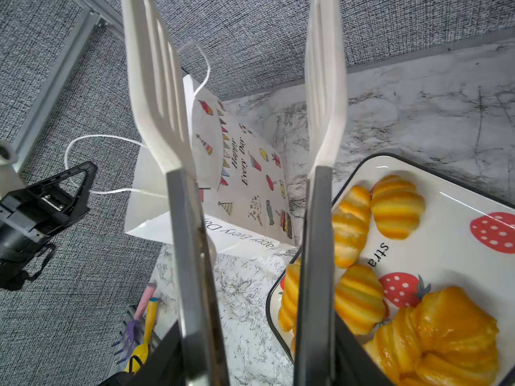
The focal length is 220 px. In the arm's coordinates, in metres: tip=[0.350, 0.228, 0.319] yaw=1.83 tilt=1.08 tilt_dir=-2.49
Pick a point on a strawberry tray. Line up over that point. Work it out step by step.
Strawberry tray: pixel (463, 206)
Spot straight below the gripper: (377, 306)
Error right in the image ≈ 0.131 m
Error up in the image ≈ 0.111 m
Image right, in the arm's axes = (cos(yaw), sin(yaw)) = (cos(1.83), sin(1.83)) = (-0.256, 0.967)
Image up, in the arm's axes = (-sin(yaw), cos(yaw)) = (-0.967, -0.256)
Move = error right * image right + error up * image up = 0.131 * (-0.256, 0.967) + 0.111 * (-0.967, -0.256) = (-0.141, 0.098) m
Target = tip + move = (0.350, 0.228) + (-0.141, 0.098) = (0.209, 0.326) m
Distance to move = sqrt((-0.141)^2 + 0.098^2) = 0.172 m
Lined up before moving (within 0.02 m)? 0.172 >= 0.02, so no
